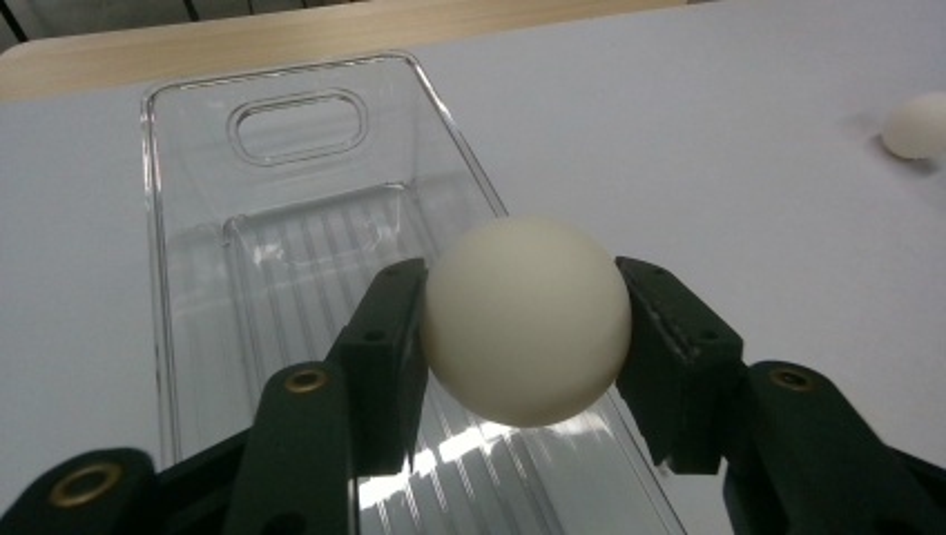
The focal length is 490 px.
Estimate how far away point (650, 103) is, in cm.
31.4
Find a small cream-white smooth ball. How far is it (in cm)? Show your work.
Pixel: (915, 128)
Endpoints: (913, 99), (913, 157)
Size in the image = 157 - 99 = 58 px
Actual size ≈ 3.4 cm
Distance from the camera = focal length × actual size / size in the image = 490 × 3.4 / 58 = 28.7 cm
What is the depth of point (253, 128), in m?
0.20
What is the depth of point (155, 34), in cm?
33.6
